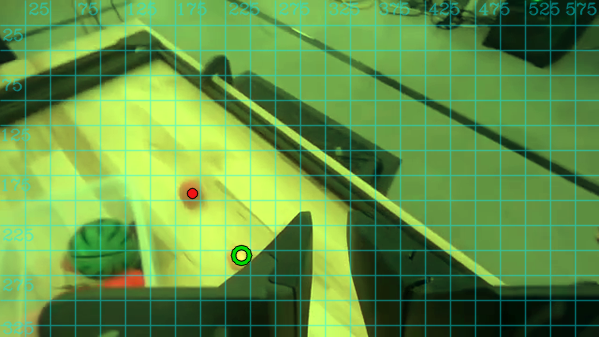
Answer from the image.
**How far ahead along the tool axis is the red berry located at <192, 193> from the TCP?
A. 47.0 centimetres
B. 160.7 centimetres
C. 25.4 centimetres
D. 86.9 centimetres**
C.

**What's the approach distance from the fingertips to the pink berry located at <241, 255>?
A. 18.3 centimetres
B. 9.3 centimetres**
A.

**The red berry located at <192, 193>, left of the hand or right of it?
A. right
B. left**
B.

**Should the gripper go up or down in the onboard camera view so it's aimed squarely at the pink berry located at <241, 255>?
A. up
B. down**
B.

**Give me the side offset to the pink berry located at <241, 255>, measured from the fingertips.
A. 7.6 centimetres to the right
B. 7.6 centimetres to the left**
B.

